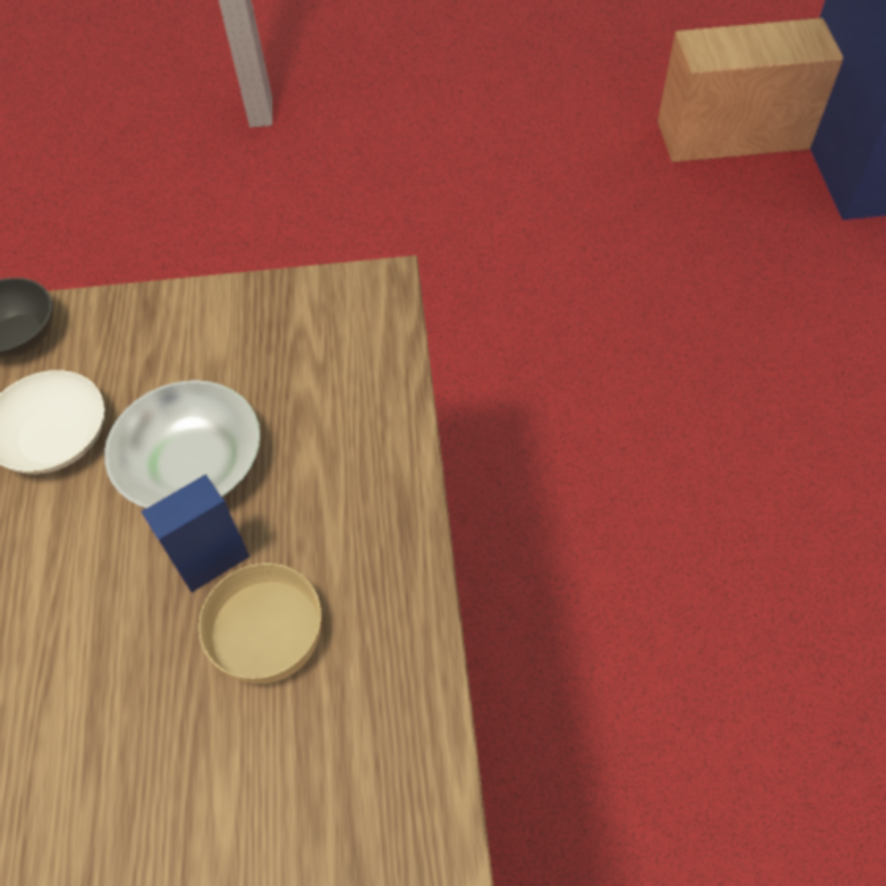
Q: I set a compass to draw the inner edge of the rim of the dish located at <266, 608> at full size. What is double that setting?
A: ~11 centimetres
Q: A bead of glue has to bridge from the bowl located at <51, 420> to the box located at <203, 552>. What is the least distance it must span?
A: ~16 centimetres
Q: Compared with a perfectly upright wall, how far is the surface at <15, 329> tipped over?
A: ~90 degrees
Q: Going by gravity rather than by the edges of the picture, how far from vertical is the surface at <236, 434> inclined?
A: ~54 degrees
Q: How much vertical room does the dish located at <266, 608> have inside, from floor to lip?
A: ~3 centimetres
